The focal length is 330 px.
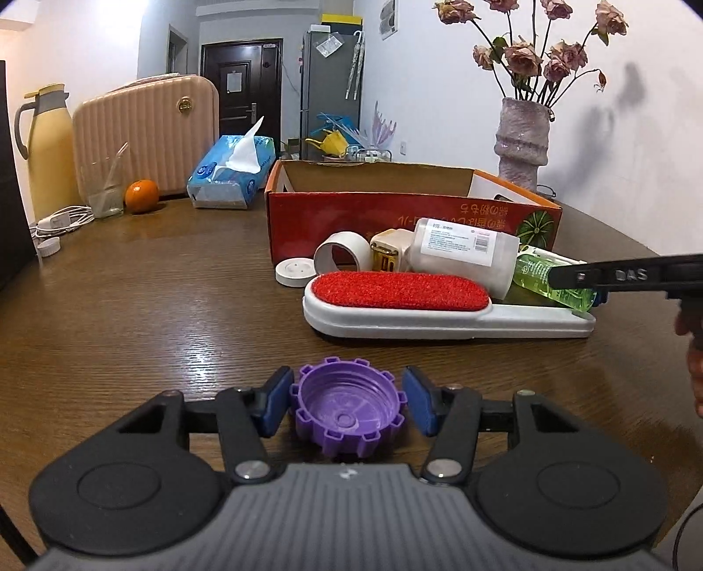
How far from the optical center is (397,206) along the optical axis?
0.952ft

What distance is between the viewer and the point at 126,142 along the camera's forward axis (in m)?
0.46

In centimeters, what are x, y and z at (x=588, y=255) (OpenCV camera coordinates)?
(35.4, -5.6, 39.4)

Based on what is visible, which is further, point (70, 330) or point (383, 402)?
point (70, 330)

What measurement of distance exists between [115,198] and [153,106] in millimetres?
181

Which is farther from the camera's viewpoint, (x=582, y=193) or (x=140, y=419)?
(x=582, y=193)

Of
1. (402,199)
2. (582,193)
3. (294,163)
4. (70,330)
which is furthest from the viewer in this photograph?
(582,193)

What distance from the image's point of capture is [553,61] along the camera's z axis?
444mm

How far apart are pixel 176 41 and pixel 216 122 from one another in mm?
3686

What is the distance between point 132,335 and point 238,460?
0.643 ft

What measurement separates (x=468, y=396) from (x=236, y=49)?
16.696ft

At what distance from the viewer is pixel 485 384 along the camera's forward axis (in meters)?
0.18

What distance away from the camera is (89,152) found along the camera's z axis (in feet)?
1.42

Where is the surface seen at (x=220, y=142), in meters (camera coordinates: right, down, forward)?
(-0.221, -0.258, 0.488)

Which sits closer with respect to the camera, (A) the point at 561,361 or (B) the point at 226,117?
(A) the point at 561,361

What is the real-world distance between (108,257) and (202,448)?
0.31 m

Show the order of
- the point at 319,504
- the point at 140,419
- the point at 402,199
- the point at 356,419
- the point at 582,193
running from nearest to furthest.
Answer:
the point at 319,504 < the point at 140,419 < the point at 356,419 < the point at 402,199 < the point at 582,193

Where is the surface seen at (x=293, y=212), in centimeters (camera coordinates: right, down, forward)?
(-5.0, -7.1, 28.2)

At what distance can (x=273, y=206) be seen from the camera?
0.27m

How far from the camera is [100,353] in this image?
0.18 metres

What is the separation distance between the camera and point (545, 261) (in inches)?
10.17

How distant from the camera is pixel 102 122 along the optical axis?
418mm

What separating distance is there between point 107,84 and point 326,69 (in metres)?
1.99
